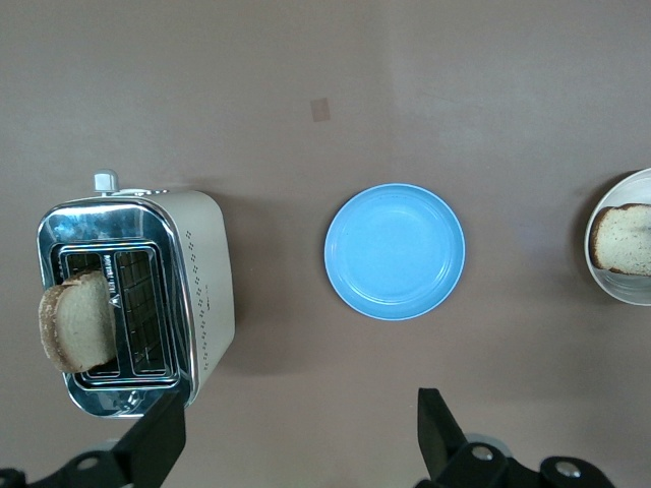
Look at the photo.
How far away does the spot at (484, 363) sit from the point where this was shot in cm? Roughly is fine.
I'd estimate 61 cm.
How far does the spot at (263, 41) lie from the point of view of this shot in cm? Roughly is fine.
Close to 53 cm.
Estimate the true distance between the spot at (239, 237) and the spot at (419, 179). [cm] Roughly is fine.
It's about 27 cm.
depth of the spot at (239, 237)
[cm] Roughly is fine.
Depth: 58 cm.
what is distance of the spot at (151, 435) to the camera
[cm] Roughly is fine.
It's 12 cm away.
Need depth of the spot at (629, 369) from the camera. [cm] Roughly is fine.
Maybe 61 cm.
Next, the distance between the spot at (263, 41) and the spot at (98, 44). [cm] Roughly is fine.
About 23 cm, straight-line.
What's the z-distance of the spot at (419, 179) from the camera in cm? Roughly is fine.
Roughly 56 cm.
